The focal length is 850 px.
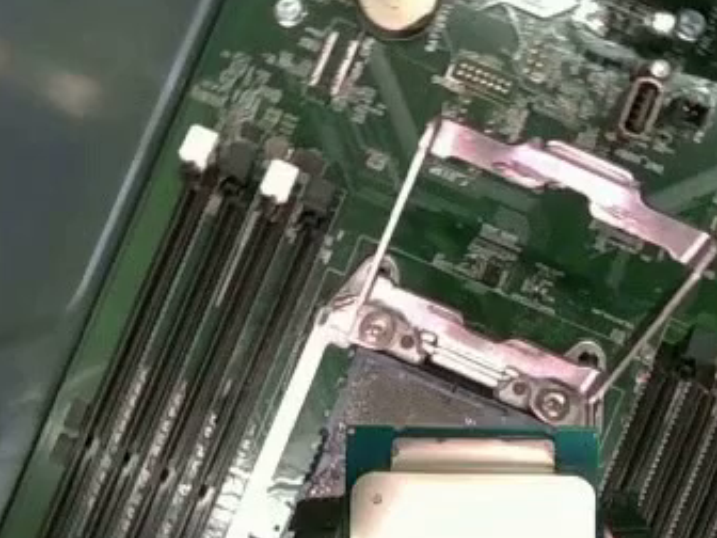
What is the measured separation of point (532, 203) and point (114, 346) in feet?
0.358

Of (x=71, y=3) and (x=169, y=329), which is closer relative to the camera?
(x=71, y=3)

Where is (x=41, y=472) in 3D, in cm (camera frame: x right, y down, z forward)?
(-7.8, 5.0, 22.1)

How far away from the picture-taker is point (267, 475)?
217mm

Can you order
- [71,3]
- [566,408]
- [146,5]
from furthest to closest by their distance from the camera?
[566,408] > [146,5] > [71,3]

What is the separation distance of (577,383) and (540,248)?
0.034m

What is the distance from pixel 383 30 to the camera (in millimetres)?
205

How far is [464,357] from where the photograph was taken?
8.06 inches

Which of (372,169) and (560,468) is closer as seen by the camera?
(560,468)

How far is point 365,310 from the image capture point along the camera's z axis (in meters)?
0.207

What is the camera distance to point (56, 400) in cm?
21.9

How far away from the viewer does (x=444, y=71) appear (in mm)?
209

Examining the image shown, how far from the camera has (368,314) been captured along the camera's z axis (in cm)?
20.7

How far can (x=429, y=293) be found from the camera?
212 mm

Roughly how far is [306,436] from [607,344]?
0.078 meters

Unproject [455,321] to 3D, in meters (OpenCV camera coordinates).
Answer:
(0.023, 0.012, 0.200)

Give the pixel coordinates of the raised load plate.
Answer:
[570, 169]

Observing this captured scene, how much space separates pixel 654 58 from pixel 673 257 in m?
0.050
